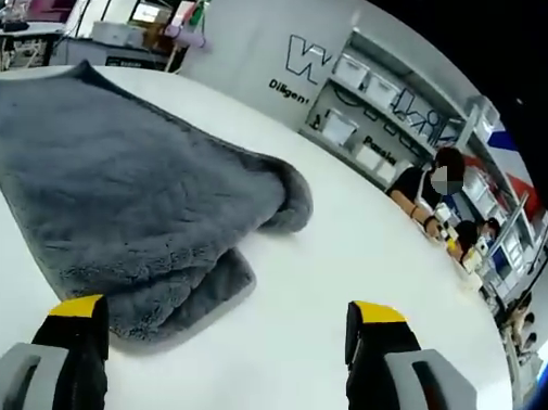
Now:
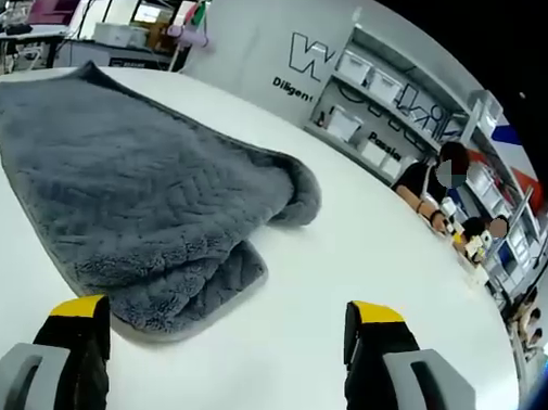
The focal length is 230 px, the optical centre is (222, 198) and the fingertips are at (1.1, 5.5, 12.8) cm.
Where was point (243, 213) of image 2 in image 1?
[231, 220]
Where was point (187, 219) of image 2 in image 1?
[173, 227]
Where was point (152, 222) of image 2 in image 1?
[138, 229]
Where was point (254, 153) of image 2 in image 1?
[246, 157]
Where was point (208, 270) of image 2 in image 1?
[194, 279]
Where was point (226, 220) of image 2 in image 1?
[213, 228]
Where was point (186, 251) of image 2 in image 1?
[170, 260]
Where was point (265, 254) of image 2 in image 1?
[254, 262]
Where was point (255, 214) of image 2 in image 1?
[244, 221]
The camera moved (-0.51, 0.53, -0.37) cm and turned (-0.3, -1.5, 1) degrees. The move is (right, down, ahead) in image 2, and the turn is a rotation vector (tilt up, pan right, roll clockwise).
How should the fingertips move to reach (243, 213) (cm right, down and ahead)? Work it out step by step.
Same point in image 1: (231, 220)
Lens distortion: small
With the camera's turn undone = (231, 220) rotated by (0.3, 1.5, -1) degrees = (237, 219)
Shift in x = 237 - 243 = -6 px, too small to triangulate
Depth by eye ≈ 20.2 cm
Right of the camera = (x - centre x) × depth / focal length = (243 - 222) × 20.2 / 230 = 1.8 cm
Down from the camera = (y - centre y) × depth / focal length = (213 - 198) × 20.2 / 230 = 1.3 cm
Offset = (right, down, depth) - fingertips = (1.8, 1.3, 20.2) - (1.1, 5.5, 12.8) = (0.7, -4.2, 7.4) cm
Between the fingers? no
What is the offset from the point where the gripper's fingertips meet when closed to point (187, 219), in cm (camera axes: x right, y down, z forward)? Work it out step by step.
Same point in image 1: (173, 227)
Lens distortion: small
With the camera's turn undone = (173, 227) rotated by (0.3, 1.5, -1) degrees = (180, 226)
Shift in x = 180 - 187 = -7 px, too small to triangulate
Depth by eye ≈ 18.8 cm
Right of the camera = (x - centre x) × depth / focal length = (187 - 222) × 18.8 / 230 = -2.9 cm
Down from the camera = (y - centre y) × depth / focal length = (219 - 198) × 18.8 / 230 = 1.7 cm
Offset = (right, down, depth) - fingertips = (-2.9, 1.7, 18.8) - (1.1, 5.5, 12.8) = (-4.0, -3.8, 6.0) cm
Between the fingers? no
